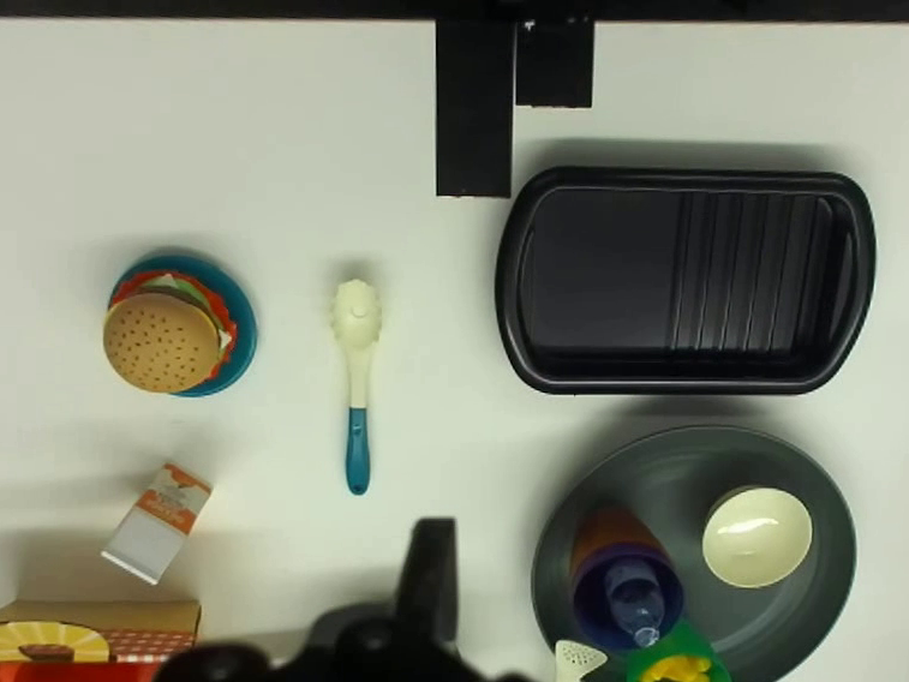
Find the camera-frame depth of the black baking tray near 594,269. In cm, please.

61 centimeters

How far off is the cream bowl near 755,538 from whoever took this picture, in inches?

26 inches

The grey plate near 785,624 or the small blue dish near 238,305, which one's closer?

The small blue dish

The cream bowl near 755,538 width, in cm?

8 centimeters

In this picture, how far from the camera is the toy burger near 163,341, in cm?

54 centimeters

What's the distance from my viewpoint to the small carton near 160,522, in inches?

23 inches

